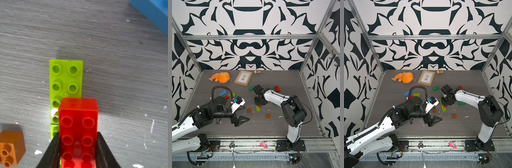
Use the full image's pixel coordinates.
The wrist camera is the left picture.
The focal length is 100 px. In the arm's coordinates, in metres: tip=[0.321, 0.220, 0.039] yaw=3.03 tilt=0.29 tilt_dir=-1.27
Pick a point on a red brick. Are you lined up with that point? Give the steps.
Red brick: at (78, 122)
Going straight down, the gripper lands at: (79, 136)
Gap right in the picture ≈ 0.000 m
Gap up in the picture ≈ 0.023 m
Picture right, in the arm's axes = (cos(yaw), sin(yaw)) = (cos(3.03), sin(3.03)) = (-0.994, 0.111)
Picture up, in the arm's axes = (-sin(yaw), cos(yaw)) = (-0.111, -0.994)
Move = gap right · picture right + gap up · picture up = 0.000 · (-0.994, 0.111) + 0.023 · (-0.111, -0.994) = (-0.003, -0.023) m
New position = tip + move = (0.321, 0.220) + (-0.003, -0.023) = (0.318, 0.197) m
Length of the move = √((-0.003)² + (-0.023)²) = 0.023 m
Lined up (within 0.02 m)? 0.023 ≥ 0.02, so no
